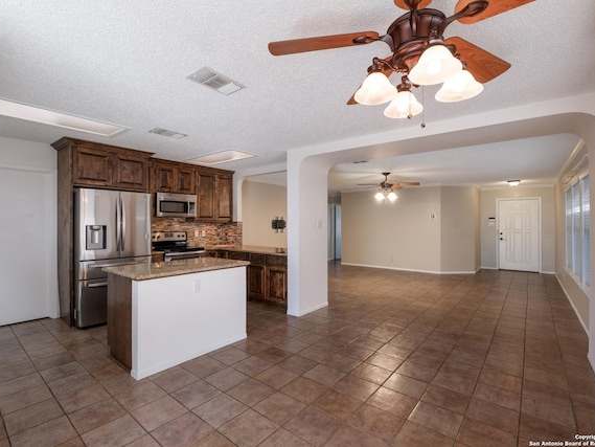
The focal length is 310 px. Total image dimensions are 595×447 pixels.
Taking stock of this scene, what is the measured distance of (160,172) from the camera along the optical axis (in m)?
5.07

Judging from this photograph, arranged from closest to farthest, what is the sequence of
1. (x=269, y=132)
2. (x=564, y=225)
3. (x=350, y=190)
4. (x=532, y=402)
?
(x=532, y=402) < (x=269, y=132) < (x=564, y=225) < (x=350, y=190)

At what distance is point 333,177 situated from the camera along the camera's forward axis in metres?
7.00

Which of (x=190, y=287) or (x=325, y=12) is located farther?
(x=190, y=287)

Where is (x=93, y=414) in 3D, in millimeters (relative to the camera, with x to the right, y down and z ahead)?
(-1446, 1347, 2112)

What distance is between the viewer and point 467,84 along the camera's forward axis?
4.83 feet

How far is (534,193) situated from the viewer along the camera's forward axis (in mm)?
8622

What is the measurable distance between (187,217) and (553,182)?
8829 millimetres

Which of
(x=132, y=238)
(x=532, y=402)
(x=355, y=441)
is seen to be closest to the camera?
(x=355, y=441)

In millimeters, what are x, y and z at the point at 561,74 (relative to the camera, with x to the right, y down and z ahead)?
(1900, -1075, 2309)

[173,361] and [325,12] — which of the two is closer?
[325,12]

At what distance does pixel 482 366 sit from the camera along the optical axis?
300 cm

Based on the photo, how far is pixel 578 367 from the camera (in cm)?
298

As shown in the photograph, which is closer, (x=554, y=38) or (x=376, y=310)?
(x=554, y=38)

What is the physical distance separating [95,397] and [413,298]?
490cm

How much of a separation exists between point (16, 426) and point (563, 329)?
5.65m

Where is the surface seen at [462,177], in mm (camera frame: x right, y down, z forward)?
(3722, -1042, 7126)

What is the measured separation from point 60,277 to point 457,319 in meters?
5.59

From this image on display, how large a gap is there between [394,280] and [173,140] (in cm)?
577

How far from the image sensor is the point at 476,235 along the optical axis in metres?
8.76

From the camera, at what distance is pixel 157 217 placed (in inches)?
198

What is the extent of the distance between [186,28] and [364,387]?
2.84 m

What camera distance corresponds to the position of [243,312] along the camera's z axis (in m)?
3.59
